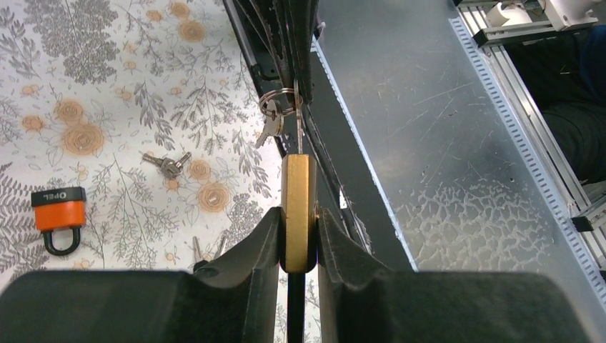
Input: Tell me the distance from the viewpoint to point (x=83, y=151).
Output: 14.6 in
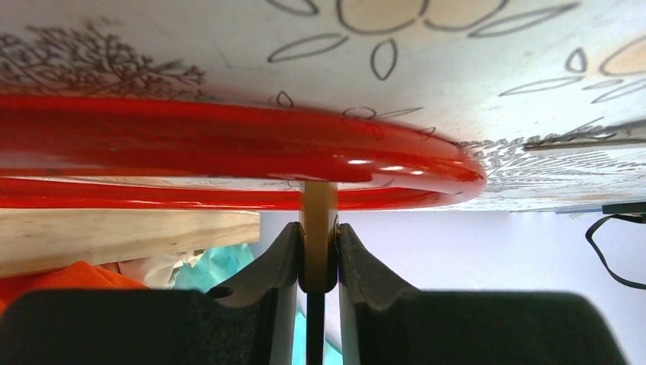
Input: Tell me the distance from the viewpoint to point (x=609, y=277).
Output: 21.1 in
